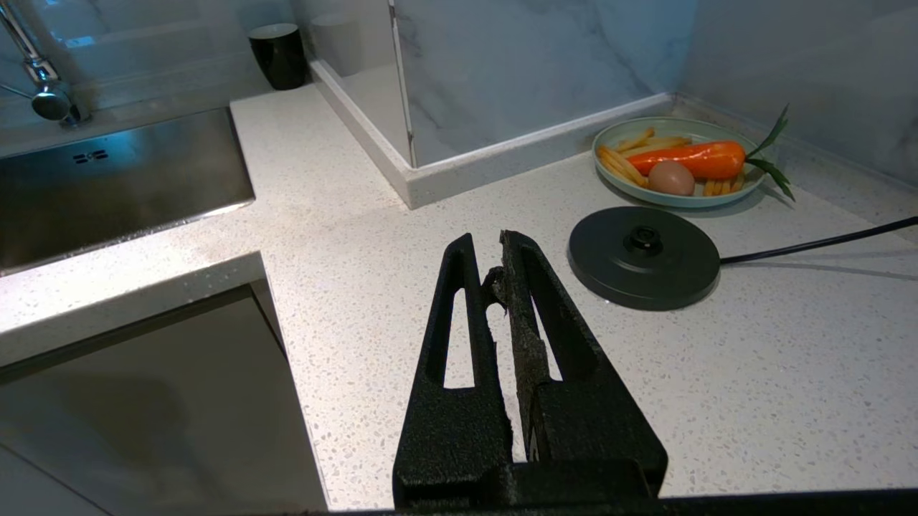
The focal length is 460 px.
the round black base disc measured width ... 13 cm
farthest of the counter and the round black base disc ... The counter
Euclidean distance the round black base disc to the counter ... 31 cm
